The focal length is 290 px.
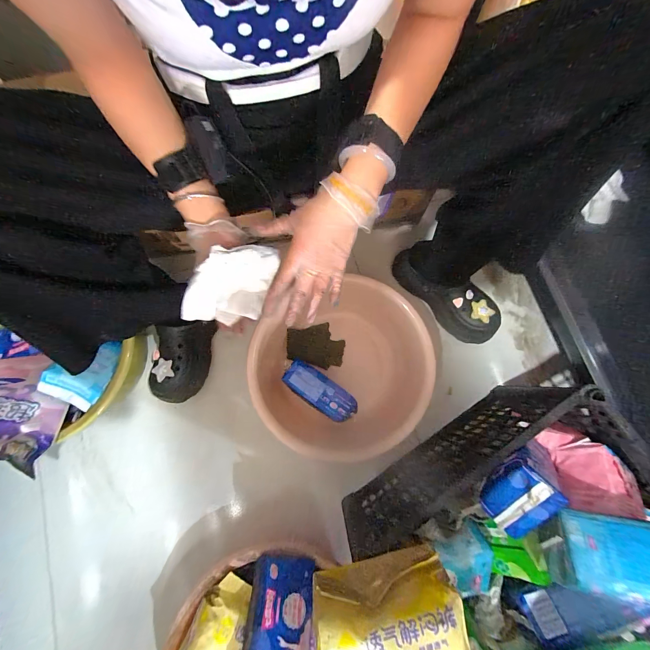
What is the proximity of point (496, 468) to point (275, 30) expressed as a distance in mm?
559

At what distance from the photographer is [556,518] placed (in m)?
0.355

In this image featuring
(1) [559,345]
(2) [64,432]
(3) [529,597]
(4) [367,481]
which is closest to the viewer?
(3) [529,597]

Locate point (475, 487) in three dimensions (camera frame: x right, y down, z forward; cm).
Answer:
(21.5, 23.3, 41.6)

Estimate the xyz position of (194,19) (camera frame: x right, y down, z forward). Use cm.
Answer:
(-9.9, -23.3, 22.1)

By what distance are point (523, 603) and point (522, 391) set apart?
1.274 ft

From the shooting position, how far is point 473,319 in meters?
0.620

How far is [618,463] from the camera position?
16.22 inches

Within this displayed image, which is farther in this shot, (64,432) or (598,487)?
(64,432)

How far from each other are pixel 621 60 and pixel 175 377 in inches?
33.00

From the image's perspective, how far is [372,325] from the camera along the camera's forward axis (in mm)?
676

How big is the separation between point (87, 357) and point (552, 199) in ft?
2.721

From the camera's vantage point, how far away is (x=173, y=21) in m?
0.225

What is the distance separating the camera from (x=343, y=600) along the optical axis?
0.313m

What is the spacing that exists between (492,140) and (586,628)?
0.701 metres

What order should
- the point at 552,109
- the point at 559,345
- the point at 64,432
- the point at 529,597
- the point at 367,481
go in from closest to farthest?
the point at 529,597
the point at 552,109
the point at 64,432
the point at 367,481
the point at 559,345

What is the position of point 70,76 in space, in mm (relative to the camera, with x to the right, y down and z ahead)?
(-572, -559, 652)

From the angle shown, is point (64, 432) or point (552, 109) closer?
point (552, 109)

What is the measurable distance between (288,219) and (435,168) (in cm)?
39.6

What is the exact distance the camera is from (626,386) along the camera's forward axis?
0.434 m

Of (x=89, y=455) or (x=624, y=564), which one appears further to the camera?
(x=89, y=455)

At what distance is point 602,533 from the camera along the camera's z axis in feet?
1.099

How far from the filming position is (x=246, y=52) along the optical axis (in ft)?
0.841
